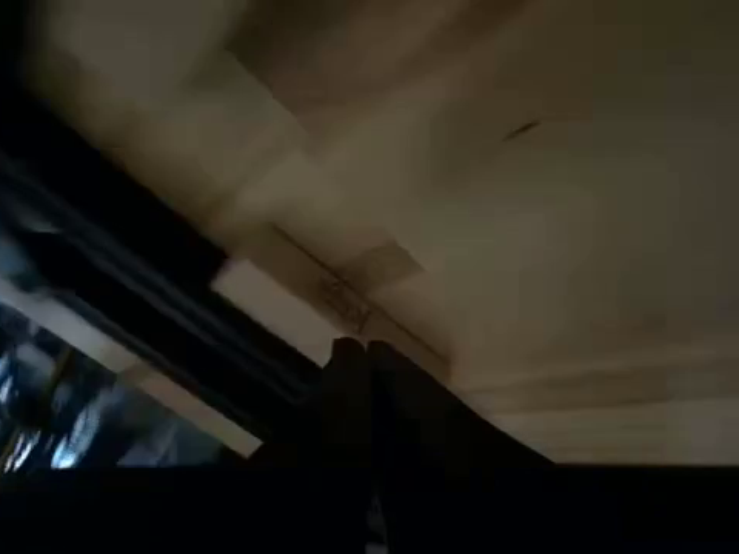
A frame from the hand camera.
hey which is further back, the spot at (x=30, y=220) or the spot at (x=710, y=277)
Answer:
The spot at (x=30, y=220).
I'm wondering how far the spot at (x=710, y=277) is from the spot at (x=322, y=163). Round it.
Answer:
9 cm.
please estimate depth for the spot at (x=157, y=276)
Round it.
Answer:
14 cm.
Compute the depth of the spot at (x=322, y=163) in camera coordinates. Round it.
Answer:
12 cm.
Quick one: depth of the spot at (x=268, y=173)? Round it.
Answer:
12 cm.
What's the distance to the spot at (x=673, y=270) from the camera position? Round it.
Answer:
11 cm.
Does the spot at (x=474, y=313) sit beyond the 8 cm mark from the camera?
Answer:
Yes.
